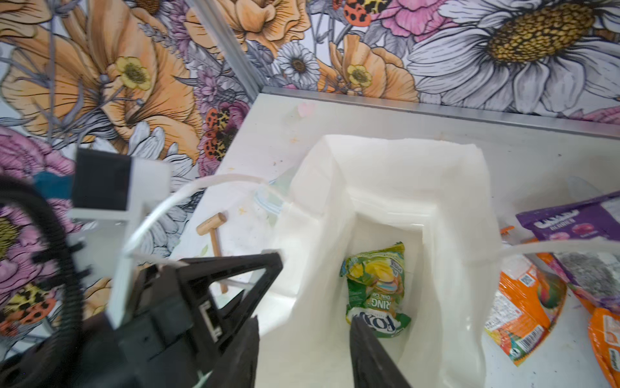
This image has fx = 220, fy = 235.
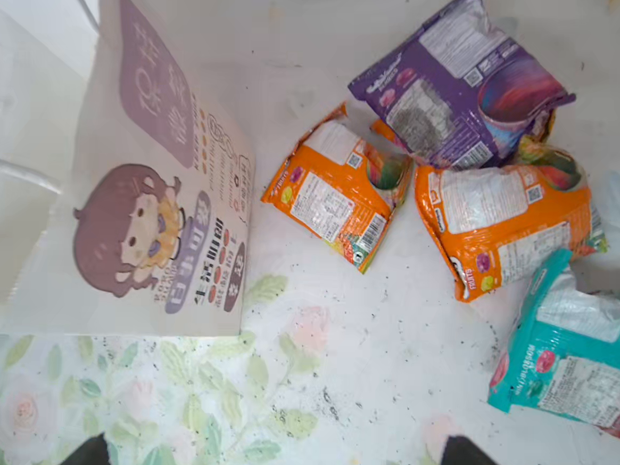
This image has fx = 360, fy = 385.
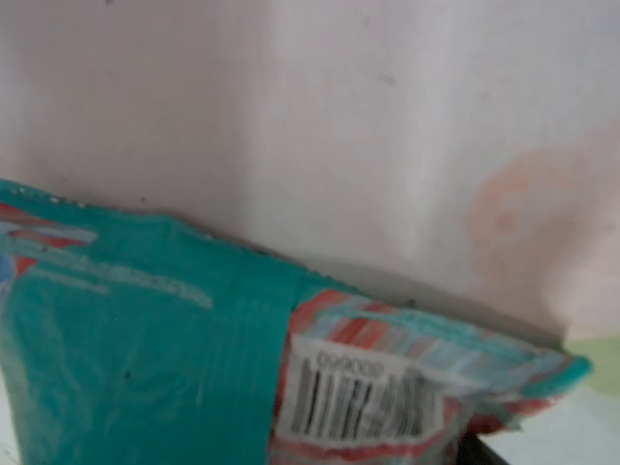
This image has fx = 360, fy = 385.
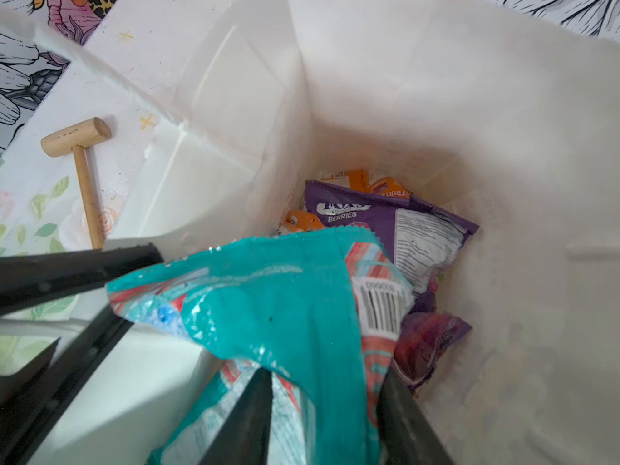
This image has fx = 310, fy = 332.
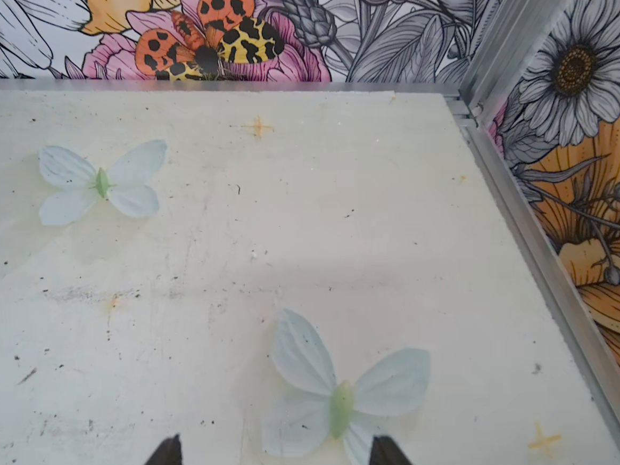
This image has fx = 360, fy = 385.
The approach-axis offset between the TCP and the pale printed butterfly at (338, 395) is 3.8 inches.
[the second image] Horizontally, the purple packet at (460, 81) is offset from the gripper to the right.
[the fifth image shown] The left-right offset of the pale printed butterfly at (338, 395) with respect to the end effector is 1.6 inches right.
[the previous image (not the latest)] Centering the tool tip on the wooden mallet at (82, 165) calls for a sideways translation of 11.8 inches left.
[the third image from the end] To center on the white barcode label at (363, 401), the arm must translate right.
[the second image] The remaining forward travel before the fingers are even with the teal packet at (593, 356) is 5.9 inches.
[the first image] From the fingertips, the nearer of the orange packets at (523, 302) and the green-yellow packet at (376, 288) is the green-yellow packet.
